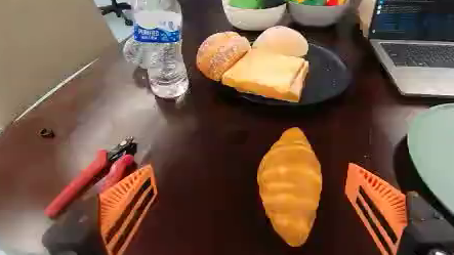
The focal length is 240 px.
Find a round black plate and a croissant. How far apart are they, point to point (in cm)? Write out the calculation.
Round black plate: pixel (328, 78), depth ≈ 43.9 cm
Croissant: pixel (289, 178), depth ≈ 23.5 cm
Difference in the image plane ≈ 16.9 cm
Depth difference = 43.9 - 23.5 = 20.4 cm
Distance = √(difference in the image plane² + depth difference²) = √(16.9² + 20.4²) = 26.5 cm
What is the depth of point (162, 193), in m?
0.27
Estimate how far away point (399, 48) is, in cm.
50.9
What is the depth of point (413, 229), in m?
0.11
